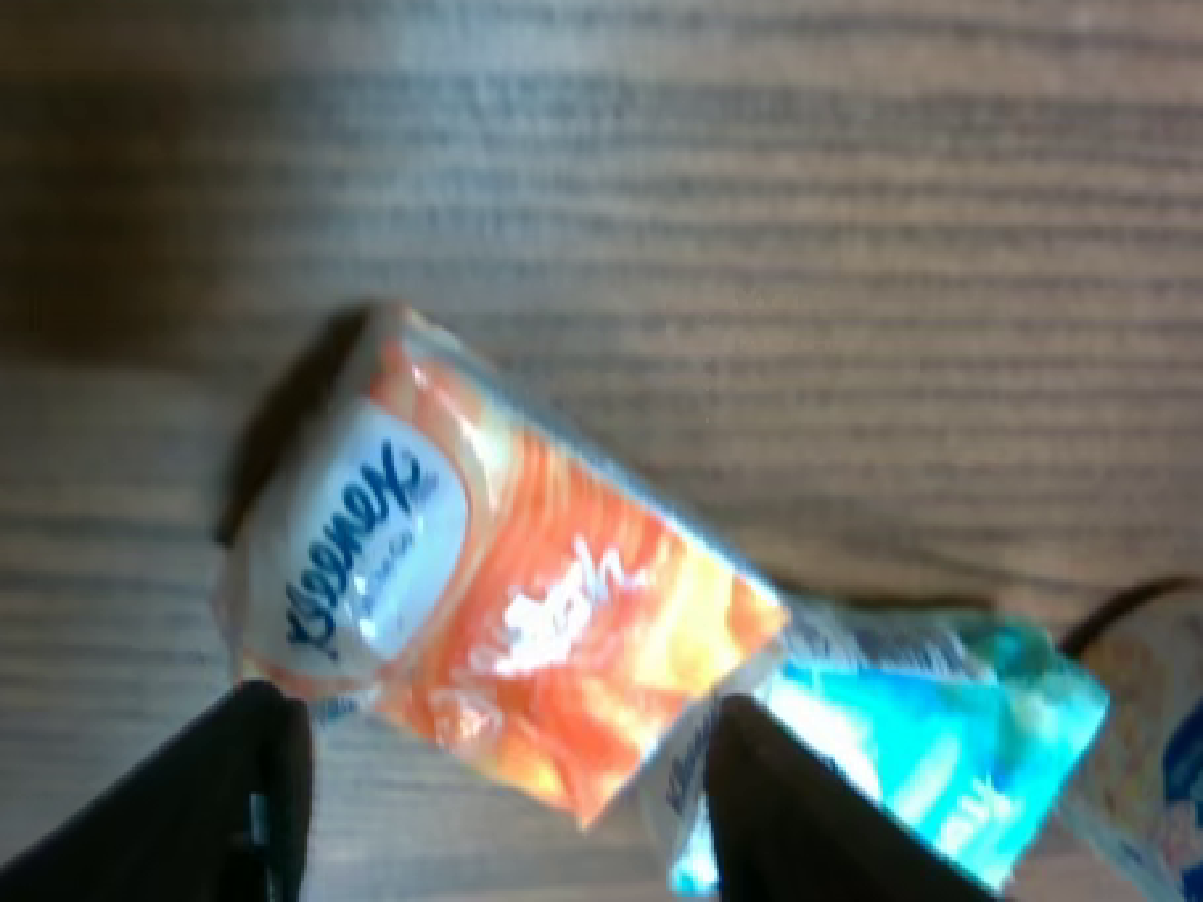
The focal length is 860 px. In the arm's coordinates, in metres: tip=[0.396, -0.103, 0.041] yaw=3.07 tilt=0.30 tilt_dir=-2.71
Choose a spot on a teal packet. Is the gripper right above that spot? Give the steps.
Teal packet: pixel (934, 699)
Spot straight below the gripper: (455, 640)
Gap right in the picture ≈ 0.081 m
Gap up in the picture ≈ -0.023 m
Picture right, in the arm's axes = (cos(yaw), sin(yaw)) = (cos(3.07), sin(3.07)) = (-0.997, 0.072)
Picture up, in the arm's axes = (-sin(yaw), cos(yaw)) = (-0.072, -0.997)
Move = gap right * picture right + gap up * picture up = 0.081 * (-0.997, 0.072) + (-0.023) * (-0.072, -0.997) = (-0.079, 0.029) m
Goal = tip + move = (0.396, -0.103) + (-0.079, 0.029) = (0.317, -0.074) m
Length of the move = sqrt((-0.079)^2 + 0.029^2) = 0.084 m
Lined up (within 0.02 m)? 0.084 >= 0.02, so no
